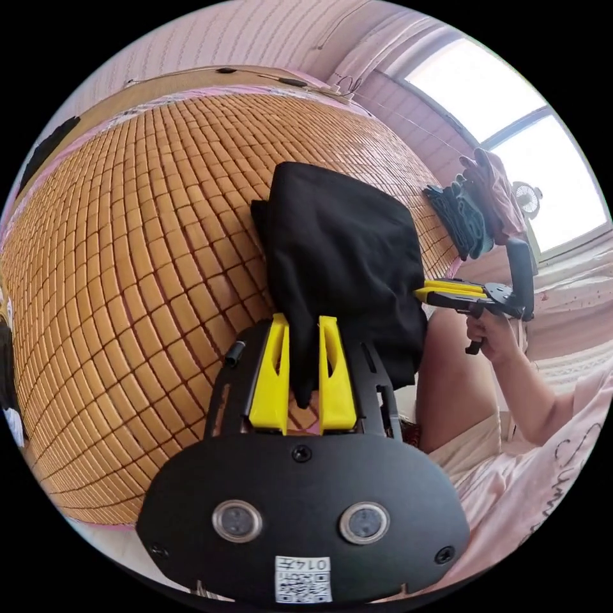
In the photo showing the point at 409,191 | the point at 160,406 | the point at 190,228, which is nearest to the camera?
the point at 160,406

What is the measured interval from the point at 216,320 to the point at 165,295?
0.070 metres

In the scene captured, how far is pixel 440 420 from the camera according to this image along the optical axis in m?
0.258

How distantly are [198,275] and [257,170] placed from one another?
0.226 m

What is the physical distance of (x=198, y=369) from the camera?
0.169 metres

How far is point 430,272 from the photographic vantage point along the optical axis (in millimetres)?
385

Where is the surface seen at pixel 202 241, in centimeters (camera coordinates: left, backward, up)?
(13.8, -19.8, 9.0)

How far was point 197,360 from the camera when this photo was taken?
17.1 cm

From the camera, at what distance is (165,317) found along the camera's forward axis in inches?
6.48

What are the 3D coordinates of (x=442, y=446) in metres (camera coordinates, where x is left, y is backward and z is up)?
(-0.242, -0.215, -0.243)

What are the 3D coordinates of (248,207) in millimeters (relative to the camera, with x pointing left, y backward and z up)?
(91, -235, 157)

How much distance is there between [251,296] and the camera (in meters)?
0.211

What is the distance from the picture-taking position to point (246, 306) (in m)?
0.205

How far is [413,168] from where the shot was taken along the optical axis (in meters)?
0.598

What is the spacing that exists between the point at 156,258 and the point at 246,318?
14.3 centimetres

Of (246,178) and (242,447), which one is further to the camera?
(246,178)

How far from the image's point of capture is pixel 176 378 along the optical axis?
0.157 metres

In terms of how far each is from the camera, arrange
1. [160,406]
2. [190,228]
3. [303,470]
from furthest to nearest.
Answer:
[190,228]
[160,406]
[303,470]

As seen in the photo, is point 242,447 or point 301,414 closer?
point 242,447

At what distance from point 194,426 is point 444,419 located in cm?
41.2

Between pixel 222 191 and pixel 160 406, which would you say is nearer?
pixel 160 406

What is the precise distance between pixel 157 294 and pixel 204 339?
0.263ft

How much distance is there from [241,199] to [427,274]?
42.5 cm
